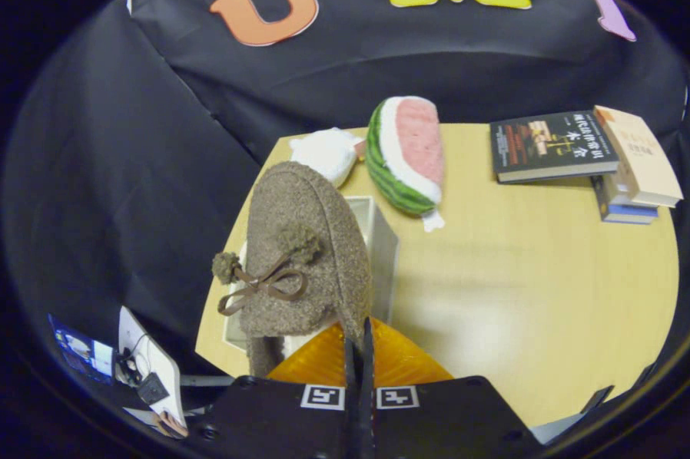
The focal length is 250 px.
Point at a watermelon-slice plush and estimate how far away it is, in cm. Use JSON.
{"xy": [405, 153], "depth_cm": 40.0}
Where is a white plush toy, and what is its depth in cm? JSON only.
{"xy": [323, 149], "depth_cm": 49.7}
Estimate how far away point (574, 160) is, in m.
0.325
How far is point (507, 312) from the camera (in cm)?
31.3
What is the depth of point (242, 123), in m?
0.809
